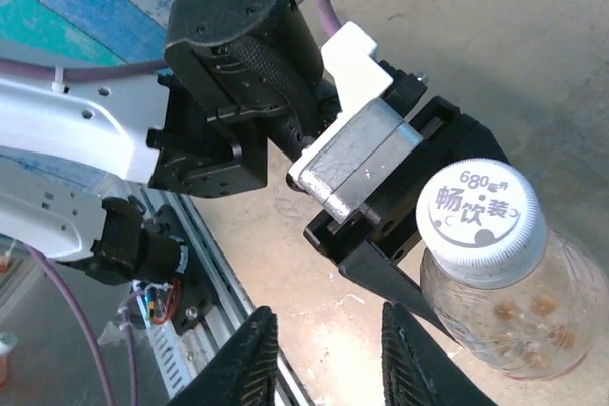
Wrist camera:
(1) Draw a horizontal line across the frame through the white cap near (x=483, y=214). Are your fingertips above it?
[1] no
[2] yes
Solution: [1] no
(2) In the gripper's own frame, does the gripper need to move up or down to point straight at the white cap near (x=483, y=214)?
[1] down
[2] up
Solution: [2] up
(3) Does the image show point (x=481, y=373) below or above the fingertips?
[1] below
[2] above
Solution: [1] below
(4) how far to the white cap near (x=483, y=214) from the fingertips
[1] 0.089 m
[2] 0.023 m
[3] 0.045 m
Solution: [3] 0.045 m
